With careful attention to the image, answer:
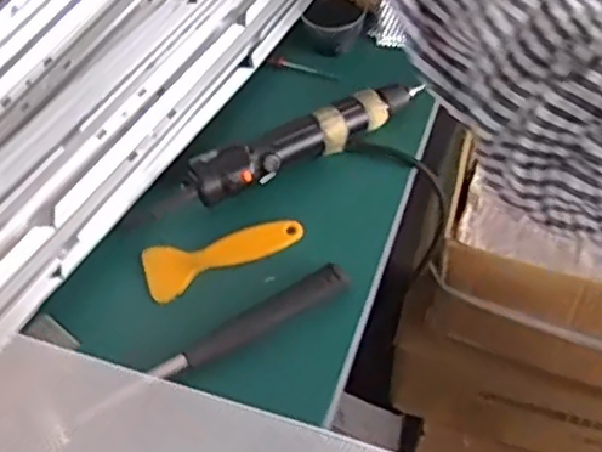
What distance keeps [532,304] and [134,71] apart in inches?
17.19

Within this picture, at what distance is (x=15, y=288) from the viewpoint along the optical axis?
0.54 metres

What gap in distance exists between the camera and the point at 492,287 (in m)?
0.74

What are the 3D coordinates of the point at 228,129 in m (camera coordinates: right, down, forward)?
(-0.071, -0.096, 0.725)

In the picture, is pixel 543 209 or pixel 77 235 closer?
pixel 543 209

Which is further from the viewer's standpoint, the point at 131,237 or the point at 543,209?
the point at 131,237

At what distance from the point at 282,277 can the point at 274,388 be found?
0.09m

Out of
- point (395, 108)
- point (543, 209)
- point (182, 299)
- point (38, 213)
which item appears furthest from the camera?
point (395, 108)

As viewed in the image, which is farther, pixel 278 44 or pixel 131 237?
pixel 278 44

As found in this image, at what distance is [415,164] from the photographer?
654 millimetres

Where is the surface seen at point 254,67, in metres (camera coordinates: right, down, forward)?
(-0.045, -0.151, 0.692)

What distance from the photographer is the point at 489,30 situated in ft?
1.31

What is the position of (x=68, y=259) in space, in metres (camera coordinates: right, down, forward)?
(-0.177, 0.024, 0.572)

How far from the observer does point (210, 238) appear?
2.060 ft

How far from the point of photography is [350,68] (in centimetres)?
74.1

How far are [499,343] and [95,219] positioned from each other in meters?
0.44

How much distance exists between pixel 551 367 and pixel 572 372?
0.067 ft

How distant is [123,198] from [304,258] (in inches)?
5.99

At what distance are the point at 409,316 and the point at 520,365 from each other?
12.9cm

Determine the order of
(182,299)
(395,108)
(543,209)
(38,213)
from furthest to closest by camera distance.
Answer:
(395,108) > (182,299) > (38,213) > (543,209)

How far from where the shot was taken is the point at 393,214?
629 mm

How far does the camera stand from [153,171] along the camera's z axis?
1.982ft

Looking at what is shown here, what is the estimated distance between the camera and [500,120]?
418 mm
